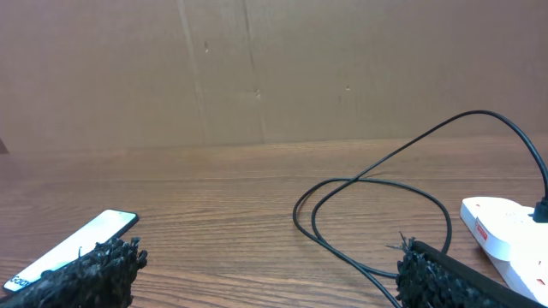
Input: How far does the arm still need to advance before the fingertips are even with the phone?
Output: 26.6 centimeters
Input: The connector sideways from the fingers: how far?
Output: 26.3 centimeters to the right
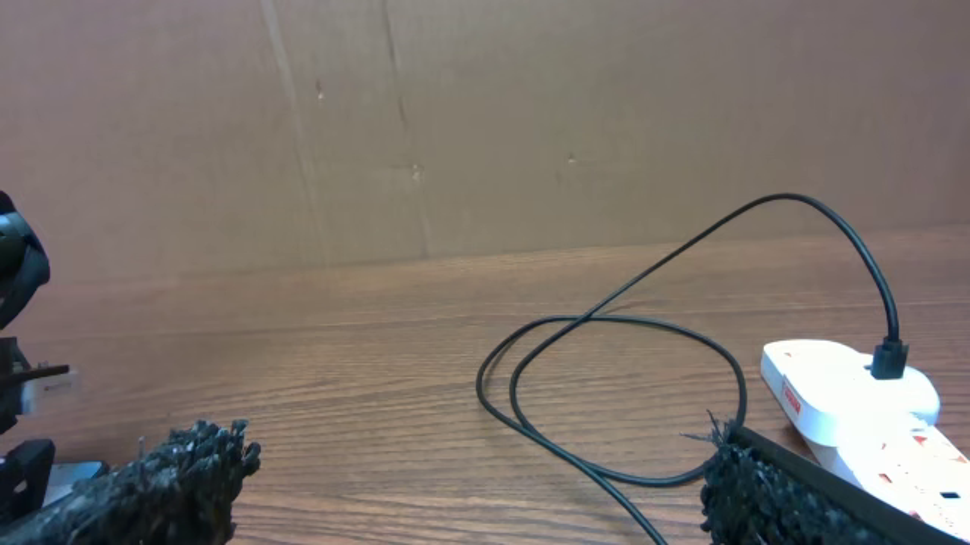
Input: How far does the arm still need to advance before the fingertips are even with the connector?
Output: 16.8 centimeters
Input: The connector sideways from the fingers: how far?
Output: 23.7 centimeters to the right
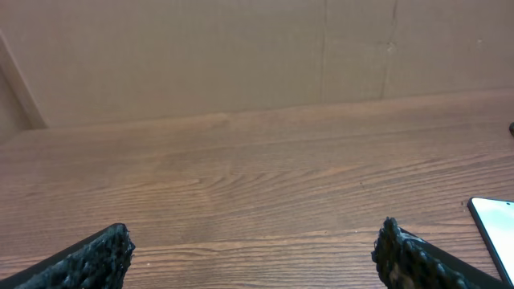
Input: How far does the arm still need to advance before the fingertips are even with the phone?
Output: 15.7 centimeters
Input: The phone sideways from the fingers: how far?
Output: 26.3 centimeters to the right
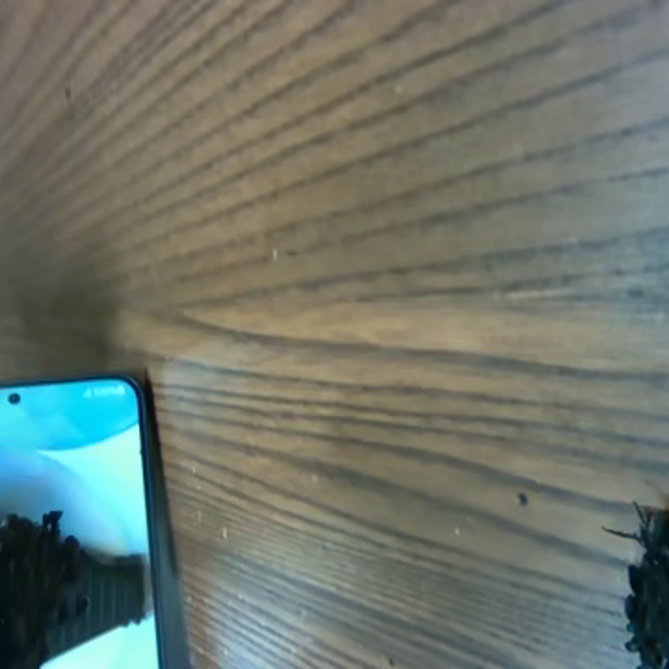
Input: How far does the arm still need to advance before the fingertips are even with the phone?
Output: 7.9 centimeters
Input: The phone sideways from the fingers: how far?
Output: 10.0 centimeters to the left
